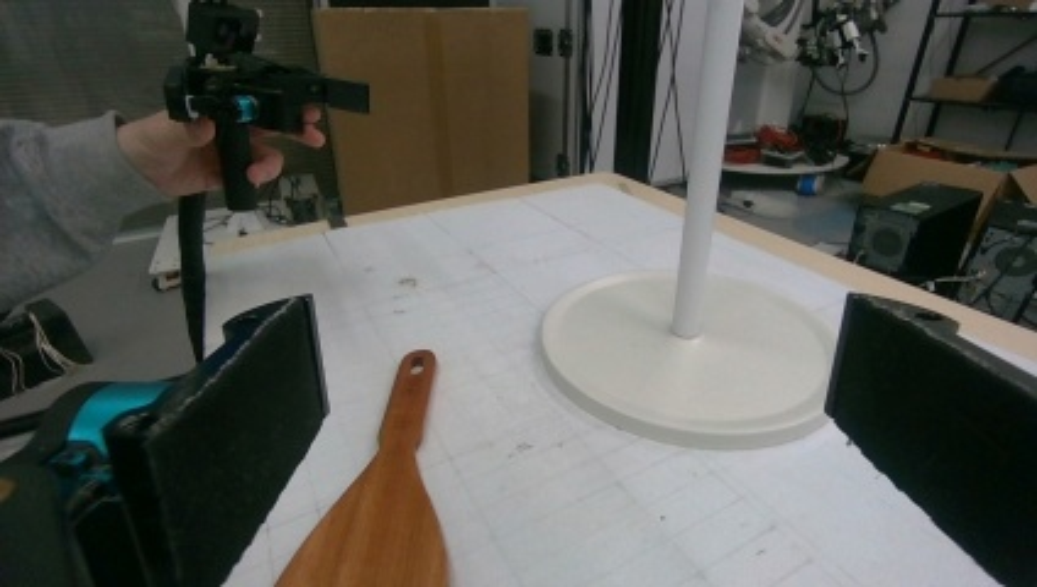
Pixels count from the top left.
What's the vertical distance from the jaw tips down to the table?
15.8 centimetres

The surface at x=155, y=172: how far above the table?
12.2 centimetres

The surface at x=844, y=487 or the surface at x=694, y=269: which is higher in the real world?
the surface at x=694, y=269

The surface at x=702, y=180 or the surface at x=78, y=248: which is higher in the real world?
the surface at x=702, y=180

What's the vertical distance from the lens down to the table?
21.6 centimetres

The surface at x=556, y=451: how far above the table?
0.0 centimetres

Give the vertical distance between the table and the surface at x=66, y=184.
12.1 centimetres

